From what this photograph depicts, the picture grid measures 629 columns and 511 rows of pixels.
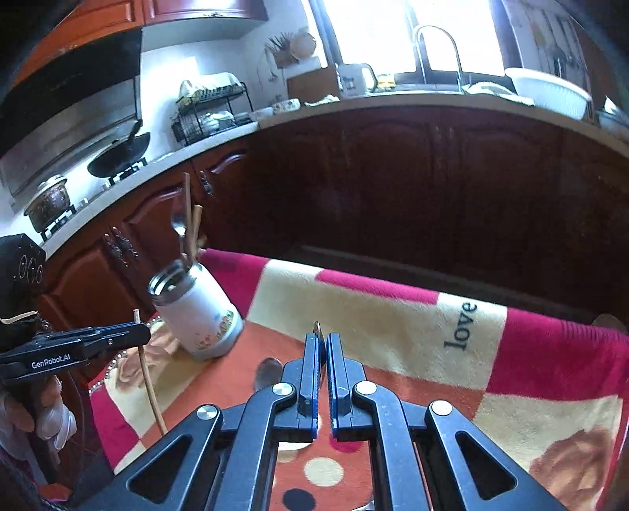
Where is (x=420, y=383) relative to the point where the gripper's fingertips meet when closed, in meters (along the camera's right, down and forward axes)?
(0.107, 0.072, 0.092)

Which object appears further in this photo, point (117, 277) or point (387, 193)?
point (387, 193)

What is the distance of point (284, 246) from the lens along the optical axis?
1.349 metres

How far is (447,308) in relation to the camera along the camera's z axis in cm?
23.5

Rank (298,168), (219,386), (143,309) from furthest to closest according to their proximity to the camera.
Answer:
(298,168) > (143,309) > (219,386)

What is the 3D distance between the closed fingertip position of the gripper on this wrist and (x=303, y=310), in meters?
0.193

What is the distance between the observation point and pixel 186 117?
40.64 inches

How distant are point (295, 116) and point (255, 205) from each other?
1.523 ft

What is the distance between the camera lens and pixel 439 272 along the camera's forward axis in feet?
3.163

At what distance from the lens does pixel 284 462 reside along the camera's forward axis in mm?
196

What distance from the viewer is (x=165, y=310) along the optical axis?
26.5 cm

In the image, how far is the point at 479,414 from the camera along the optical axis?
0.175m

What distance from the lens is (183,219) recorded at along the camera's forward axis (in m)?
0.284

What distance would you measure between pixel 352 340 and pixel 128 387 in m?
0.390

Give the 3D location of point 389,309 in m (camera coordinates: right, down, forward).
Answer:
(0.083, 0.034, 0.266)

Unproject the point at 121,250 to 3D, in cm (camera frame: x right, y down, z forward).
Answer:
(-67.1, -10.0, 63.3)

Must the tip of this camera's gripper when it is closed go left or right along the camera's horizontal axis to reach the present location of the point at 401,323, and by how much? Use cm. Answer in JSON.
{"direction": "right", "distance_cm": 9.3}

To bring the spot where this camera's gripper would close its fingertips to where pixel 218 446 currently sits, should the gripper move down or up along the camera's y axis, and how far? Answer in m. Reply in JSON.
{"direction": "down", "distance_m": 0.017}

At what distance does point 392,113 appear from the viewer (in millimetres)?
642

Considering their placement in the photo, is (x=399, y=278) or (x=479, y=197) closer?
(x=479, y=197)

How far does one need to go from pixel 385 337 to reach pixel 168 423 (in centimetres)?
31.0

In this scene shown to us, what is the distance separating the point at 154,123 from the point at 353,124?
1.123 metres

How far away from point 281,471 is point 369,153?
931 mm

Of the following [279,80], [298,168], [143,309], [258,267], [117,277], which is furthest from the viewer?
[279,80]

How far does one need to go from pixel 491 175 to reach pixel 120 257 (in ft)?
4.174

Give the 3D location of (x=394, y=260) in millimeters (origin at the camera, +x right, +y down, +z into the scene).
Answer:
(360, -90, 1076)

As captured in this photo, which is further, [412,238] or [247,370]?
[412,238]
